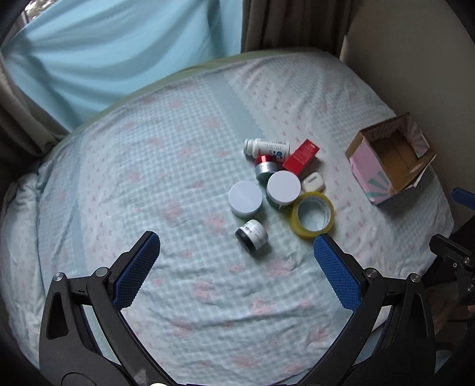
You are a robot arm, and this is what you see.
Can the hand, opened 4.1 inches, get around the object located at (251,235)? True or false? true
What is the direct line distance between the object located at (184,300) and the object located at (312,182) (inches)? That's roughly 15.2 inches.
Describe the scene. A pale, patterned surface is seen from above with a cluster of small items near its middle, including white round objects, a red item and a yellow-rimmed ring. An open box sits to the right, and blue fabric is visible at the top. Dark gripper parts reach in from the bottom edge.
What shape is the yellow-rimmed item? Round, like a ring
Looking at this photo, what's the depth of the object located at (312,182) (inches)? Looks like 15.9 inches.
